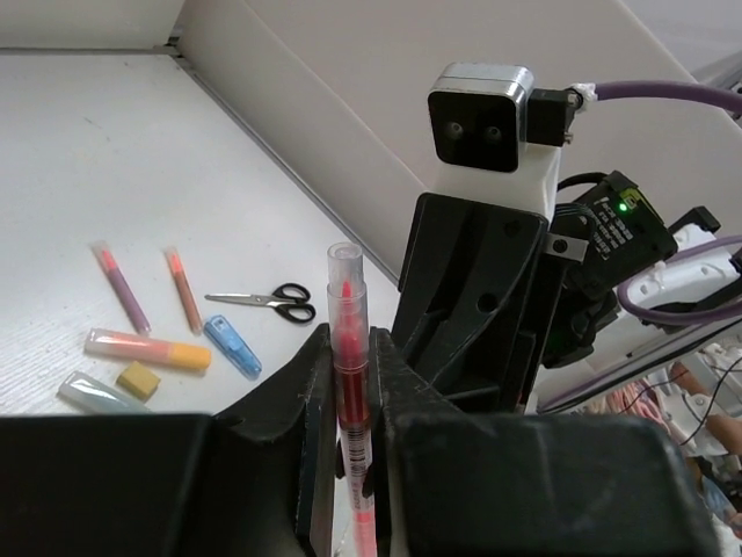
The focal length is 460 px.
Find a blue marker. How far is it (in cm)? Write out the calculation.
Position in the image: (232, 345)
Opposite edges: (207, 318), (259, 375)
Size in the image = √((259 - 207)² + (375 - 318)²) = 77 px
True size ≈ 8.9 cm
Distance = focal length · true size / size in the image = 460 · 8.9 / 77 = 53.2 cm
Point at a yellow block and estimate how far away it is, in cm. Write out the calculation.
Position in the image: (138, 380)
Opposite edges: (124, 370), (153, 391)
Size in the image = √((153 - 124)² + (391 - 370)²) = 36 px
True size ≈ 3.3 cm
Distance = focal length · true size / size in the image = 460 · 3.3 / 36 = 42.2 cm
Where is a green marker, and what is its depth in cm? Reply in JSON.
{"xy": [102, 393], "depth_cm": 40.1}
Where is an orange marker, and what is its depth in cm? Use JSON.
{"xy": [148, 347], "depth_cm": 45.3}
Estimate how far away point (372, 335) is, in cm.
13.0
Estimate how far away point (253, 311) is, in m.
0.59
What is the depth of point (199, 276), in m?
0.56
